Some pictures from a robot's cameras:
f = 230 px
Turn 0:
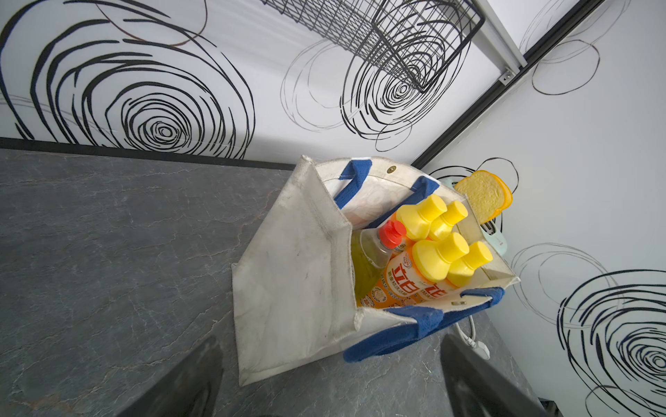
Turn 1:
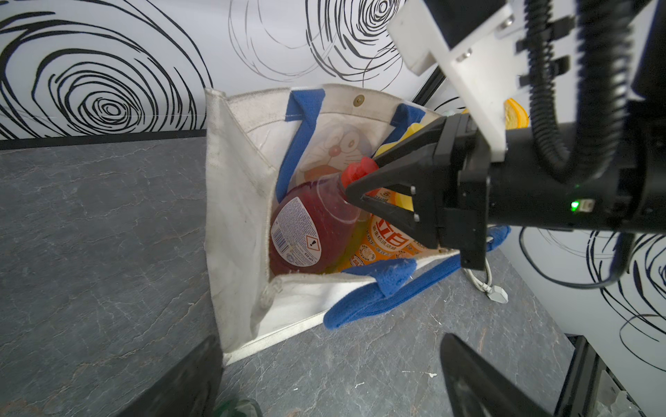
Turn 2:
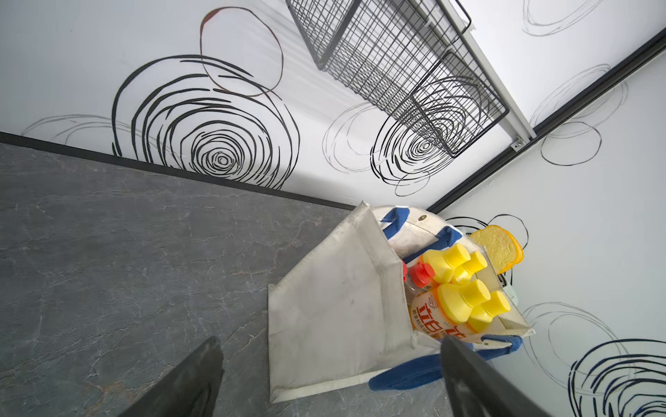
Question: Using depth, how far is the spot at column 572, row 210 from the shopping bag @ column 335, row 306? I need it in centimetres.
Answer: 74.8cm.

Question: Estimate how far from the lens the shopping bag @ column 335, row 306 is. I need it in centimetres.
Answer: 27.9cm.

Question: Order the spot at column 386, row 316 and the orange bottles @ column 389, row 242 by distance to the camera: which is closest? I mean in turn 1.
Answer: The orange bottles @ column 389, row 242.

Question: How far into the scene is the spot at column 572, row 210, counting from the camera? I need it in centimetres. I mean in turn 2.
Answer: 62.9cm.

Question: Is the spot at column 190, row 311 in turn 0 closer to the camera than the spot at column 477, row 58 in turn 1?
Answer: No.

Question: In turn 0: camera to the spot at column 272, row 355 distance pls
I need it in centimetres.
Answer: 24.0cm.

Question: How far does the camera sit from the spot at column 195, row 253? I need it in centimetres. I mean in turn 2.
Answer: 35.6cm.

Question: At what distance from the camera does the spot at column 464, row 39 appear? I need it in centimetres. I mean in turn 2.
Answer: 37.7cm.

